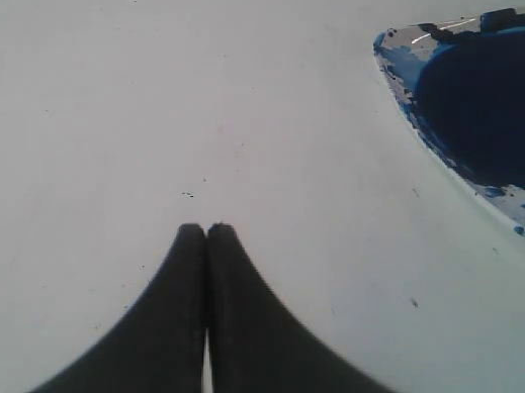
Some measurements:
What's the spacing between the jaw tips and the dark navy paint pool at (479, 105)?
28.0 cm.
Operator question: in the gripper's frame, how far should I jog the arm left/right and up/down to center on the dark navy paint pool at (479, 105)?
Right by 18.1 cm, down by 3.0 cm.
